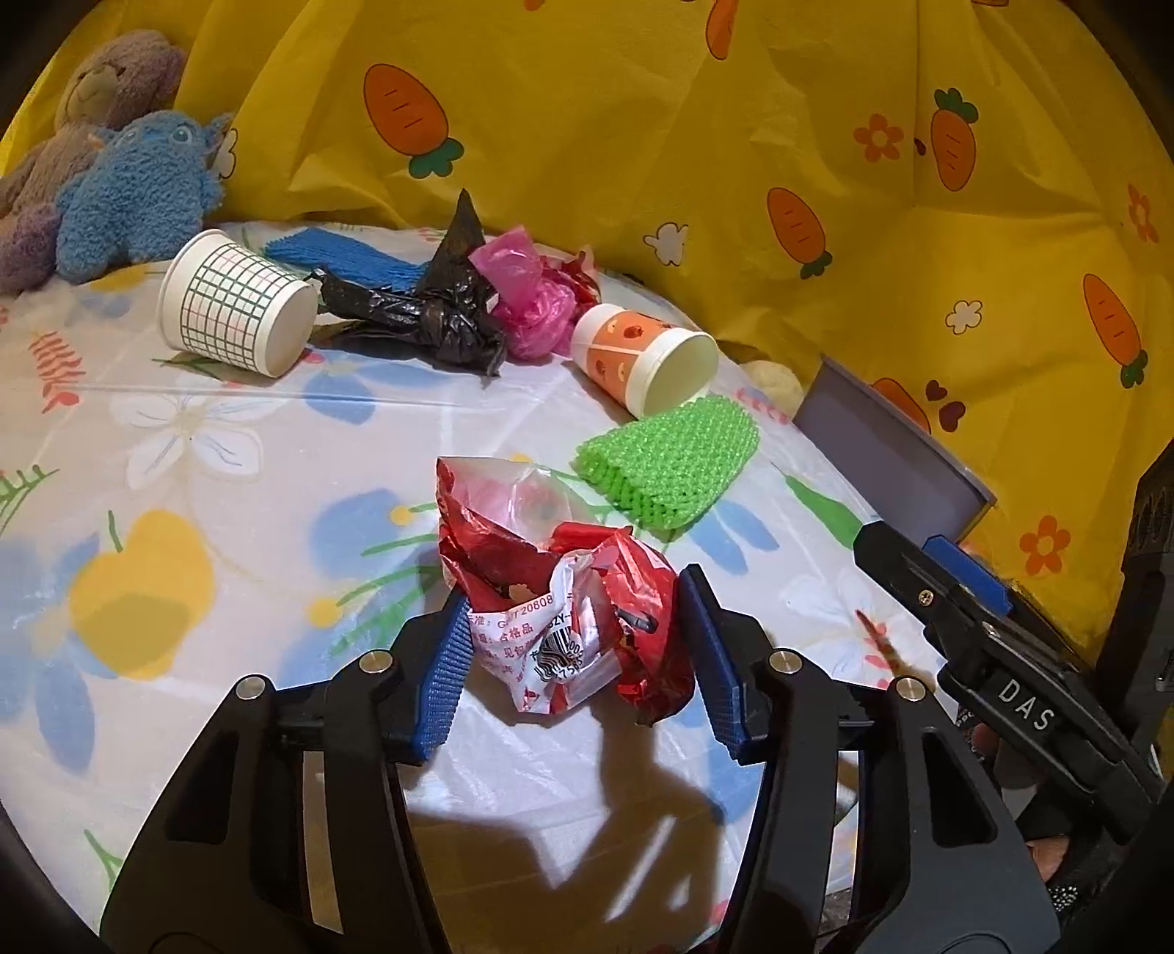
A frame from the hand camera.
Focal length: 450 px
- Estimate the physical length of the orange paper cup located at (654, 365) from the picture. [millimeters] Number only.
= 95
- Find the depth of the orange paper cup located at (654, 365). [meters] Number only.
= 0.244
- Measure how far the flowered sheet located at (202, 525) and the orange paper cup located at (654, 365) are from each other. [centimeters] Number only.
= 23.1
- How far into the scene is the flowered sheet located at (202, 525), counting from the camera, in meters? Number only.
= 0.114
